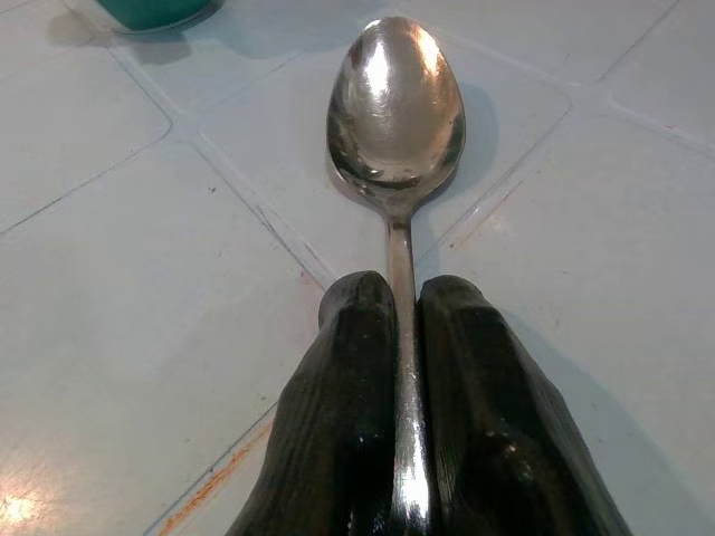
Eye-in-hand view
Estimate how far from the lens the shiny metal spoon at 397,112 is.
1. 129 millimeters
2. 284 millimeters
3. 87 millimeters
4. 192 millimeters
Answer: 1.
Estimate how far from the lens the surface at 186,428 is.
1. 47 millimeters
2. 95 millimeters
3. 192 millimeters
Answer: 2.
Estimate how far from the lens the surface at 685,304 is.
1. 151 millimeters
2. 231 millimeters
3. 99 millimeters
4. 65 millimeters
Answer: 3.
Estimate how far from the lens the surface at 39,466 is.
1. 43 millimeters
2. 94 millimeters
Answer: 2.
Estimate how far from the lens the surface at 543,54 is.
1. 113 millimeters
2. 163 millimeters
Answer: 2.
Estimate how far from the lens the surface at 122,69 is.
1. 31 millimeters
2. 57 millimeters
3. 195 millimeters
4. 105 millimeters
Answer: 3.
